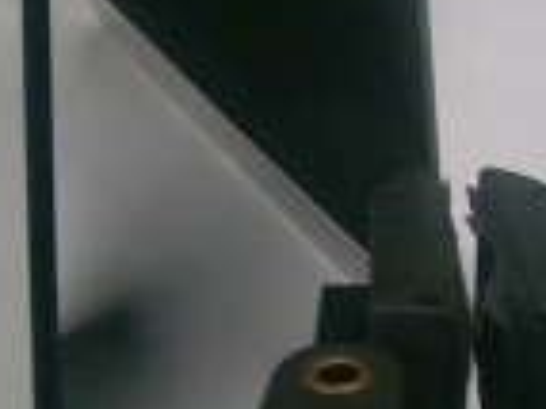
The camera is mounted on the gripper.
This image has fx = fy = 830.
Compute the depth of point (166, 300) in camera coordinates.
0.205 m
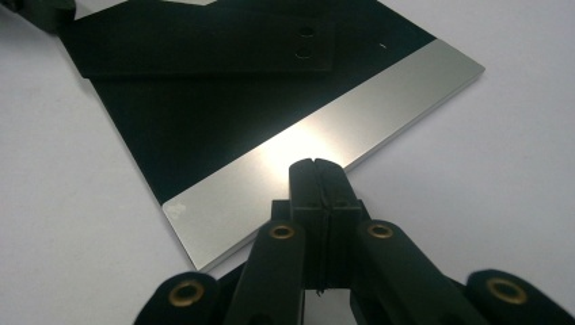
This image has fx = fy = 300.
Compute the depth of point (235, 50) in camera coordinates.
0.146 m
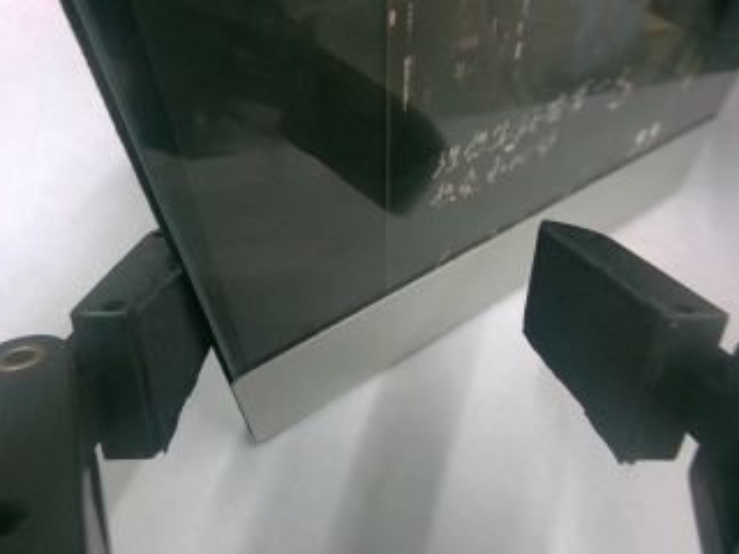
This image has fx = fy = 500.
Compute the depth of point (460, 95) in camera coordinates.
0.082 m
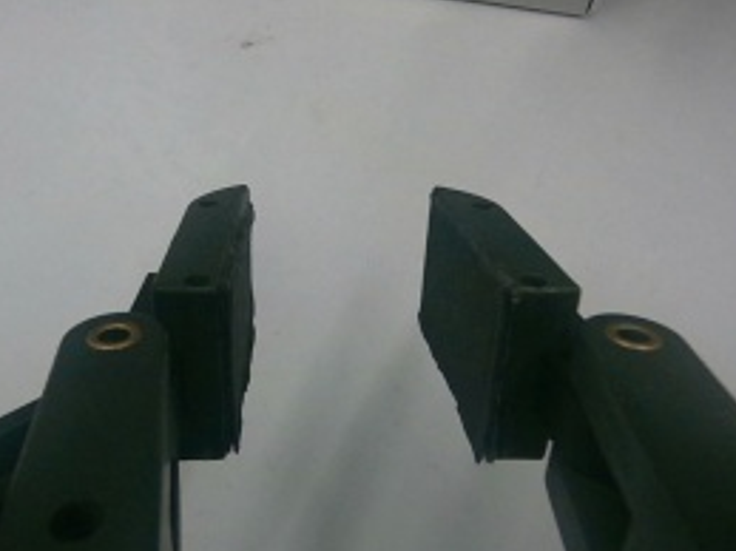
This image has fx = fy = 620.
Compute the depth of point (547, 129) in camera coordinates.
0.184 m
